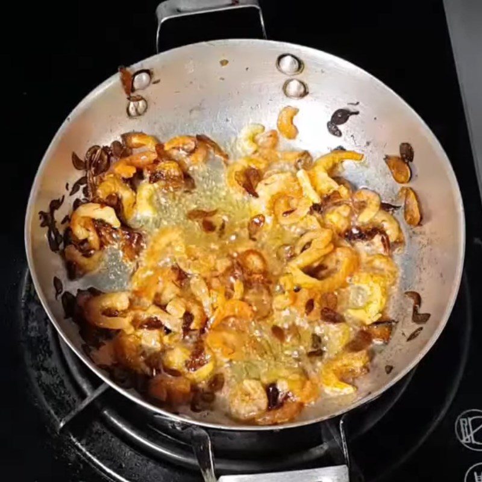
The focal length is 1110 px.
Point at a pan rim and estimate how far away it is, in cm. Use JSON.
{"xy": [247, 427], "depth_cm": 56.6}
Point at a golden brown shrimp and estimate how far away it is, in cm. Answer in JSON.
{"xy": [87, 223], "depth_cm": 67.5}
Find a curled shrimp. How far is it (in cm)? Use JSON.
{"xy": [333, 279], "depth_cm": 67.4}
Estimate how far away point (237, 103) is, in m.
0.732
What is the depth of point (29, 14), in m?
0.736
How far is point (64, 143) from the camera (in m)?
0.671
